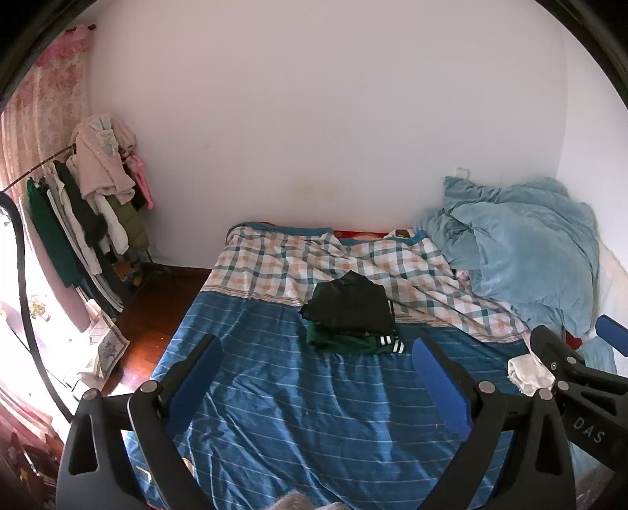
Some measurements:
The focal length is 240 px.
### Does the photo show a blue striped sheet?
Yes

### Tell me the distance between the camera and pixel (349, 212). Reply in plain English.
I'd estimate 136.3 cm.

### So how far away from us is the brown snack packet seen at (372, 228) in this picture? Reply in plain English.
No brown snack packet in view, so I can't say.

### Give me the range from the camera to the wooden floor. Reply in plain English.
Its depth is about 148.5 cm.

### Determine the distance from pixel (153, 239) to the green garment seen at (345, 342). Reply in plain English.
About 175.4 cm.

### Locate a black garment with one point.
(353, 302)

### Find the real distance, not the image one, between pixel (468, 299) and pixel (478, 90). Reply in plain English.
That's roughly 105.9 cm.

